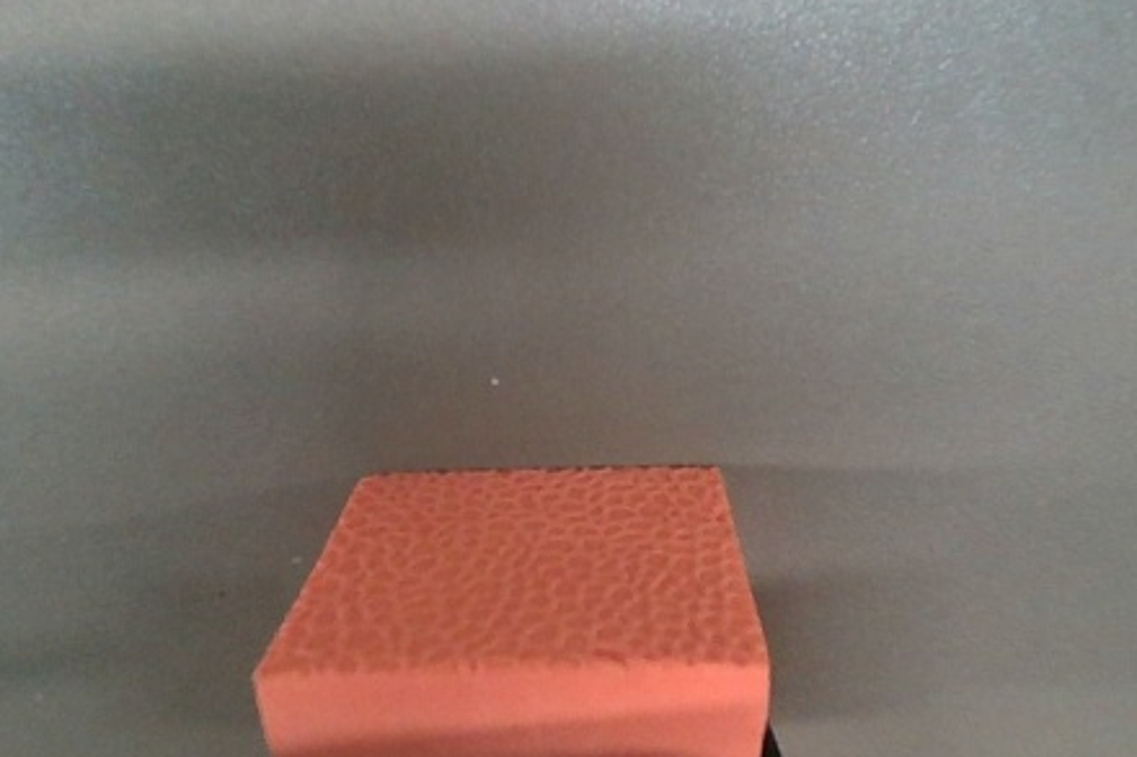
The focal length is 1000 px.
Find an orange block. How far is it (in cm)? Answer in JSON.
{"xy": [512, 673], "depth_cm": 11.5}
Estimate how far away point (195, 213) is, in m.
0.149
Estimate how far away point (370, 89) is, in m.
0.144
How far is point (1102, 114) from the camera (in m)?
0.145
